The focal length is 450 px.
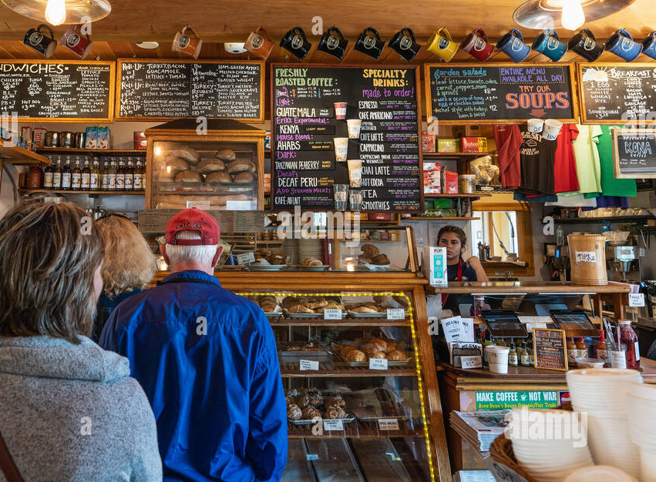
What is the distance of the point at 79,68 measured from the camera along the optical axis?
150 inches

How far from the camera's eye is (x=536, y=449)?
83cm

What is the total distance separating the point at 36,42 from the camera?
3204 mm

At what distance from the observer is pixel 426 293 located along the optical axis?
2.88 metres

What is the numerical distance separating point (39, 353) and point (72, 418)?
140mm

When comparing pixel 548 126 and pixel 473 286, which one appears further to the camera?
pixel 548 126

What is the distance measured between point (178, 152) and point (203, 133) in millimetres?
356

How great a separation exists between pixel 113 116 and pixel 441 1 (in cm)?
275

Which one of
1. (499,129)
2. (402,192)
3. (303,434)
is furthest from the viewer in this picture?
(499,129)

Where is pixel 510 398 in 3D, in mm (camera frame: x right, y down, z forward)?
(1060, 923, 2610)

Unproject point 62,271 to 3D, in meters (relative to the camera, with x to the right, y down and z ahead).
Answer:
(-0.56, 0.07, 0.93)

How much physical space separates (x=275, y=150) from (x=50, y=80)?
1.96m

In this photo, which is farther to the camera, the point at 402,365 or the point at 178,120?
the point at 178,120

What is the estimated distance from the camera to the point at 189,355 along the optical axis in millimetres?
1595

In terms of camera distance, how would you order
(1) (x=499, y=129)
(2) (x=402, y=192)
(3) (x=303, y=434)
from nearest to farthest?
(3) (x=303, y=434) → (2) (x=402, y=192) → (1) (x=499, y=129)

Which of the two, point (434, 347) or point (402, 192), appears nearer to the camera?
point (434, 347)

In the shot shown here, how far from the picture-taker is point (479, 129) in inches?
257

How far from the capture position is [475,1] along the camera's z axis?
348 centimetres

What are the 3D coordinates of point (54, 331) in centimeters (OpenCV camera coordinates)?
(-56, 19, 90)

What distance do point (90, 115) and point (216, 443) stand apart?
3.21 metres

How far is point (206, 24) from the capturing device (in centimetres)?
336

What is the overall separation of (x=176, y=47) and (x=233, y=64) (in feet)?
2.35

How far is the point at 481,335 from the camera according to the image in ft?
9.57
